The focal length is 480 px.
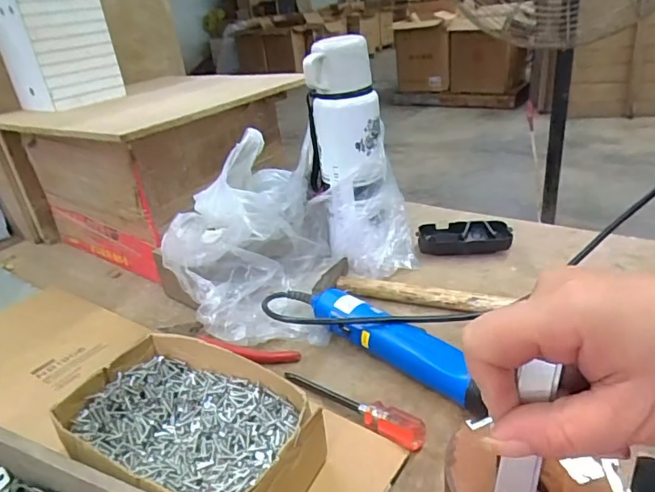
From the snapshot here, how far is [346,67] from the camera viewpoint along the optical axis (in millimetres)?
512

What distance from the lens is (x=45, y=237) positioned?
0.750 metres

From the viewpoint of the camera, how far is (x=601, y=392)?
166mm

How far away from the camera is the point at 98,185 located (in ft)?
1.932

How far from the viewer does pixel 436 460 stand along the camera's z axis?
347 mm

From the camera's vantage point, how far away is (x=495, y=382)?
17.8cm

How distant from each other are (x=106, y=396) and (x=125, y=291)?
257 mm

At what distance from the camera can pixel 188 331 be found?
0.489 m

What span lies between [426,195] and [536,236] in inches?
72.69

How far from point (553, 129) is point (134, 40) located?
38.62 inches

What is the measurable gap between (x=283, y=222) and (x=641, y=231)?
1.840 metres

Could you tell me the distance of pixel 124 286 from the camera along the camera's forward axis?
621 mm

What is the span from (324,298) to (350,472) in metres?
0.186

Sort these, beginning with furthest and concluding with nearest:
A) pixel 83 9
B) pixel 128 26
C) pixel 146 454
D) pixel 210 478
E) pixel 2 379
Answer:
pixel 128 26 > pixel 83 9 > pixel 2 379 > pixel 146 454 > pixel 210 478

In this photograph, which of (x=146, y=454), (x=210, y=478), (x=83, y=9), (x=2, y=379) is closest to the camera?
(x=210, y=478)

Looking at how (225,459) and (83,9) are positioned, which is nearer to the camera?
(225,459)

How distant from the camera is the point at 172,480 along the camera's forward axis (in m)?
0.301

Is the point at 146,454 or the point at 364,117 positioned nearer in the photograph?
the point at 146,454

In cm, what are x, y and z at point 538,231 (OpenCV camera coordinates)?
(27.0, -1.8, 61.8)

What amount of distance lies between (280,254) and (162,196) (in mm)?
150

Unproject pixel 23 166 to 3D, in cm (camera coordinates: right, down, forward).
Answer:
(-43.7, -11.5, 69.7)

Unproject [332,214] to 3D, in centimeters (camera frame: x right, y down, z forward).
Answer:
(0.6, -3.9, 58.6)

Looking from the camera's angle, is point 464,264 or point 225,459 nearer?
point 225,459
